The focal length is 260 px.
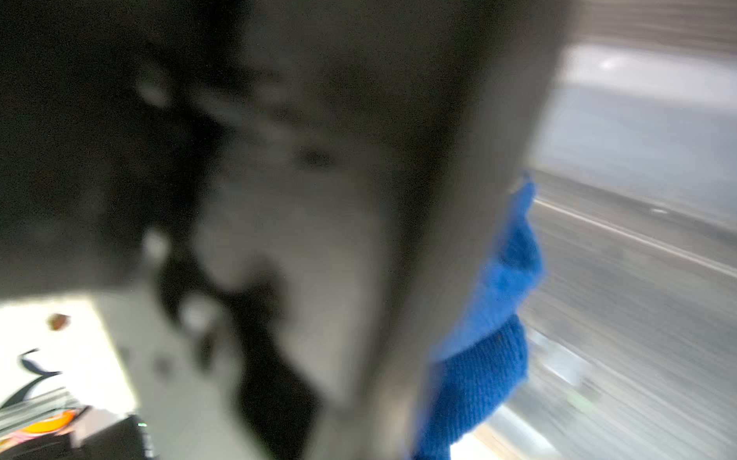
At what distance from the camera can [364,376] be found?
0.115 ft

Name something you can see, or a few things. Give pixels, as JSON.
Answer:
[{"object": "blue knitted cloth", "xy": [490, 353]}]

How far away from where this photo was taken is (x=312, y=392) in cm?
3.7

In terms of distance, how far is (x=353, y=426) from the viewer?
0.038 meters

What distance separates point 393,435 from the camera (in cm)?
4.3
